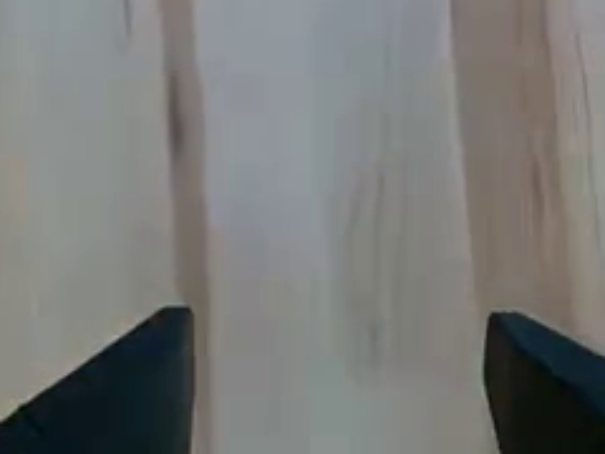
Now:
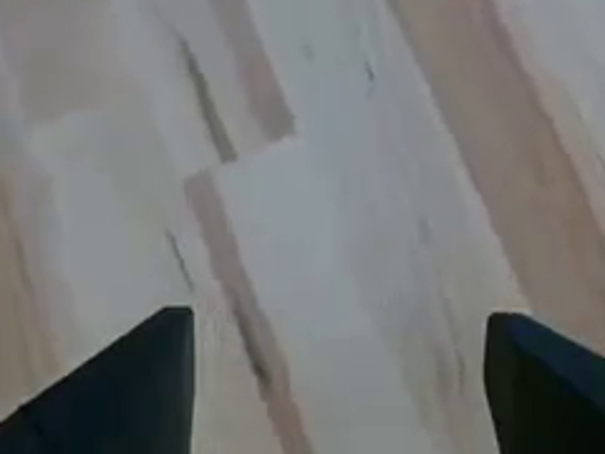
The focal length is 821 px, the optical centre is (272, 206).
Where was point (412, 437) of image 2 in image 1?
[311, 251]
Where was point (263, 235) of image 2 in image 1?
[223, 5]
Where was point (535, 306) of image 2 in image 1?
[470, 161]
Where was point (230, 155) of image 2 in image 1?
out of view
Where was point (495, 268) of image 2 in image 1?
[444, 113]
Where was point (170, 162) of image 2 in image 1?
out of view
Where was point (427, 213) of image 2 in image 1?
[397, 37]
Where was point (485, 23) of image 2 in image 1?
out of view
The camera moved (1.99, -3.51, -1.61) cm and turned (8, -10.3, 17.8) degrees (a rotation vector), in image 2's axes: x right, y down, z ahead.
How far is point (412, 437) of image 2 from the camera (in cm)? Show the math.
In image 1: (311, 251)
Lens distortion: small
Corrected for the turn = (311, 251) rotated by (-8, 10.3, -17.8) degrees = (492, 331)
Disparity in y = 331 - 437 = -106 px
Pixels from centre = 331 - 206 = 125 px
Depth = (focal length * move down - pixels from centre * move ahead) / disparity = (821 * (-3.51) - 125 * (-1.61)) / (-106) = (-2881.71 - (-201.25)) / (-106) = -2680.46 / (-106) = 25.3 cm
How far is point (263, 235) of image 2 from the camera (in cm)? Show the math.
In image 1: (223, 5)
Lens distortion: small
Corrected for the turn = (223, 5) rotated by (-8, 10.3, -17.8) degrees = (328, 123)
Disparity in y = 123 - 235 = -112 px
Pixels from centre = 123 - 206 = -83 px
Depth = (focal length * move down - pixels from centre * move ahead) / disparity = (821 * (-3.51) - (-83) * (-1.61)) / (-112) = (-2881.71 - 133.63) / (-112) = -3015.34 / (-112) = 26.9 cm
